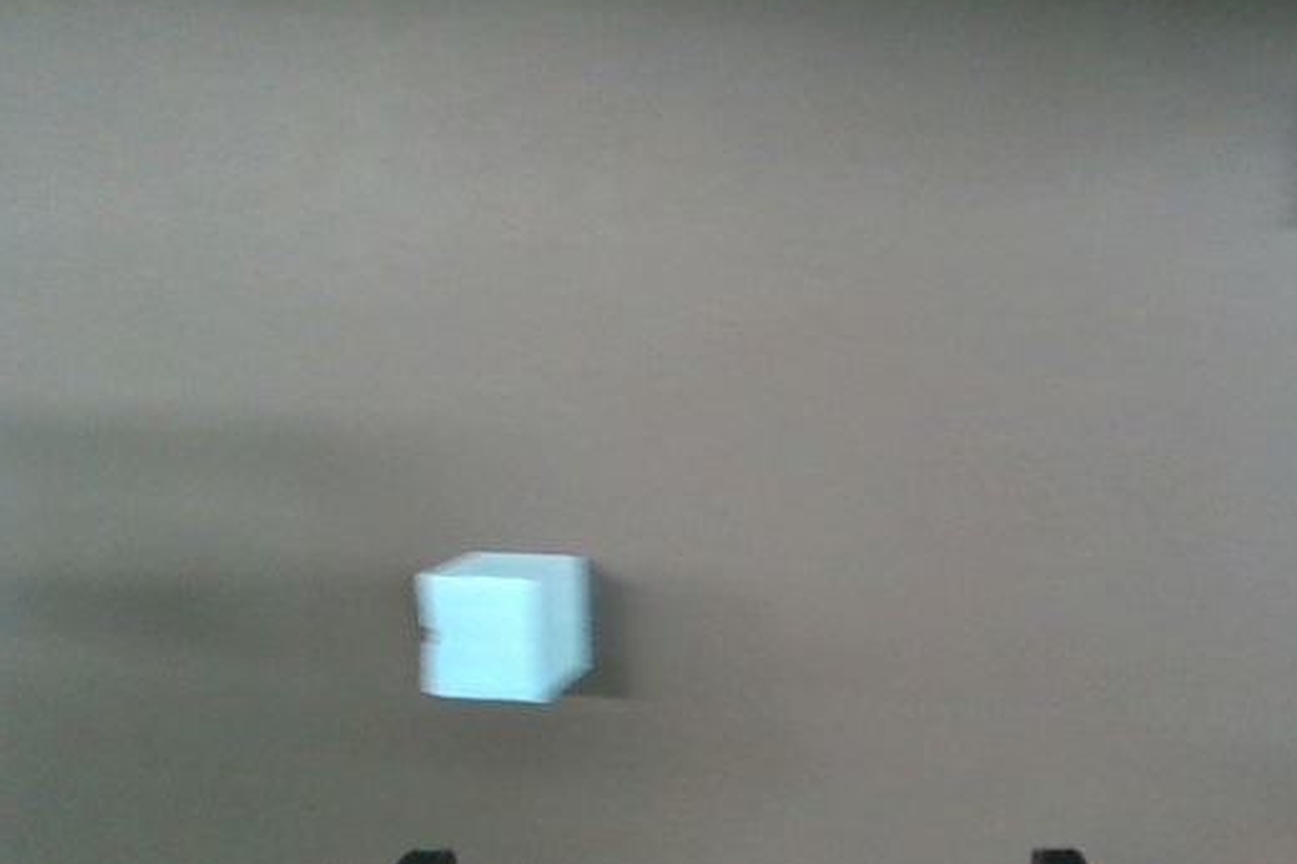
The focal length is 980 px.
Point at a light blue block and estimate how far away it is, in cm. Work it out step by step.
Location: (507, 618)
Edge pixels: (424, 627), (590, 627)
Apparent size = 590 - 424 = 166 px
Real size ≈ 8.6 cm
Distance = focal length * real size / apparent size = 980 * 8.6 / 166 = 50.8 cm
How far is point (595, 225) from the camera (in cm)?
48.5
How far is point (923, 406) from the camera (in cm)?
48.2
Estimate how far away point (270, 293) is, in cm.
51.2
